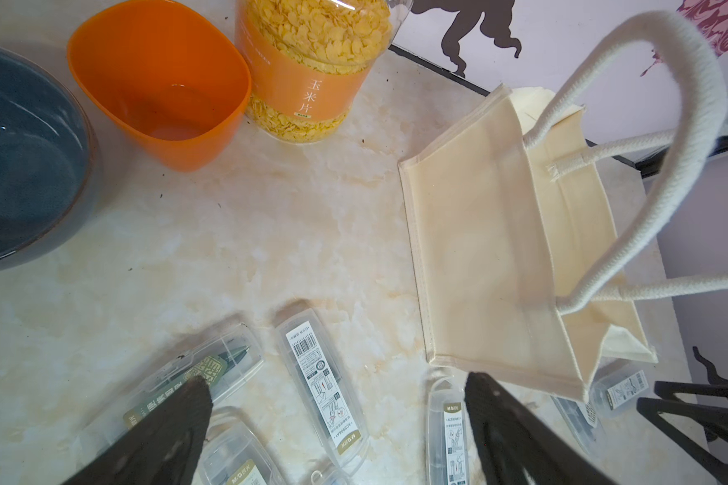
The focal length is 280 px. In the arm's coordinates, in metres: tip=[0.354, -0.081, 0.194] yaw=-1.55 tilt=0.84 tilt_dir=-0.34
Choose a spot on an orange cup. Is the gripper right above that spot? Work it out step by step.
Orange cup: at (157, 86)
Going straight down, the gripper lands at: (264, 355)
Error right in the picture ≈ -0.120 m
Error up in the picture ≈ 0.234 m
Picture right, in the arm's axes = (cos(yaw), sin(yaw)) = (cos(-1.55), sin(-1.55)) = (0.021, -1.000)
Picture up, in the arm's axes = (-sin(yaw), cos(yaw)) = (1.000, 0.021)
Move = error right × picture right + error up × picture up = -0.120 × (0.021, -1.000) + 0.234 × (1.000, 0.021) = (0.231, 0.125) m
New position = tip + move = (0.354, -0.081) + (0.231, 0.125) = (0.585, 0.044) m
Distance to move = √(0.231² + 0.125²) = 0.263 m
Lined up (within 0.02 m)? 0.263 ≥ 0.02, so no
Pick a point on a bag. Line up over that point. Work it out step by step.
Bag: at (485, 256)
Going straight down, the gripper lands at: (264, 355)
Error right in the picture ≈ 0.188 m
Error up in the picture ≈ 0.081 m
Picture right, in the arm's axes = (cos(yaw), sin(yaw)) = (cos(-1.55), sin(-1.55)) = (0.021, -1.000)
Picture up, in the arm's axes = (-sin(yaw), cos(yaw)) = (1.000, 0.021)
Move = error right × picture right + error up × picture up = 0.188 × (0.021, -1.000) + 0.081 × (1.000, 0.021) = (0.085, -0.186) m
New position = tip + move = (0.354, -0.081) + (0.085, -0.186) = (0.439, -0.267) m
Distance to move = √(0.085² + (-0.186)²) = 0.205 m
Lined up to begin with (within 0.02 m)? 0.205 ≥ 0.02, so no
